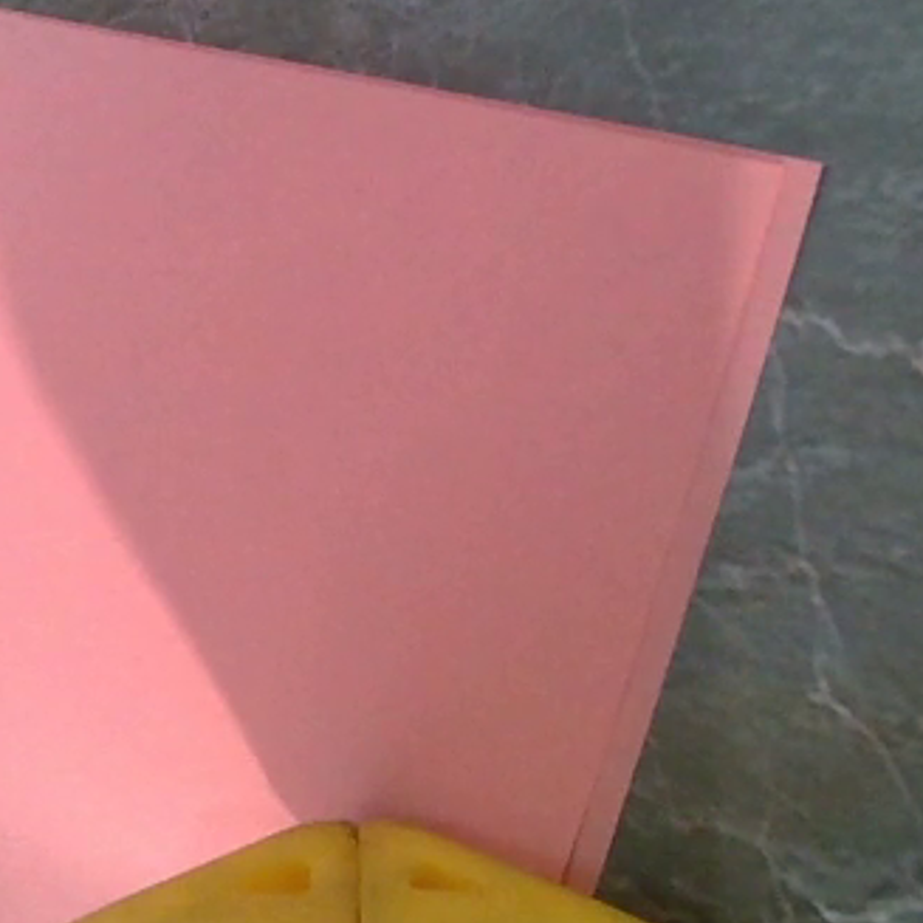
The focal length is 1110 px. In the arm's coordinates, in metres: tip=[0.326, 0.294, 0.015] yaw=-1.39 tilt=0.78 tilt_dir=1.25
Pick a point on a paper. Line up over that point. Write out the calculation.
Paper: pixel (306, 359)
Where the gripper would land: (380, 874)
Error right in the image ≈ -0.005 m
Error up in the image ≈ 0.044 m
Image right, in the arm's axes = (cos(yaw), sin(yaw)) = (cos(-1.39), sin(-1.39)) = (0.180, -0.984)
Image up, in the arm's axes = (-sin(yaw), cos(yaw)) = (0.984, 0.180)
Move = error right × image right + error up × image up = -0.005 × (0.180, -0.984) + 0.044 × (0.984, 0.180) = (0.042, 0.013) m
New position = tip + move = (0.326, 0.294) + (0.042, 0.013) = (0.368, 0.307) m
Length of the move = √(0.042² + 0.013²) = 0.044 m
Lined up before the move (within 0.02 m)? 0.044 ≥ 0.02, so no
